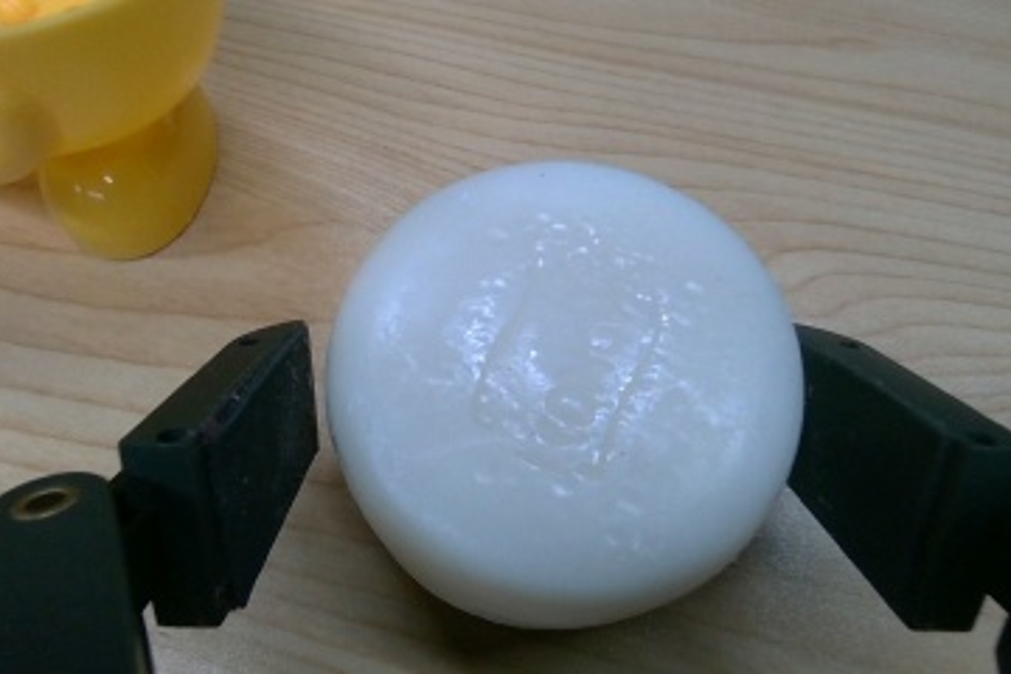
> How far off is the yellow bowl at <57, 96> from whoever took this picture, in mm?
About 87 mm
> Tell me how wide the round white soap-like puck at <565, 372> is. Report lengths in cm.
About 5.6 cm
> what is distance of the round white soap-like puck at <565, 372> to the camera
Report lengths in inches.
About 2.7 in
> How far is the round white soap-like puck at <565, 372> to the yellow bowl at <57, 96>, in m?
About 0.082 m
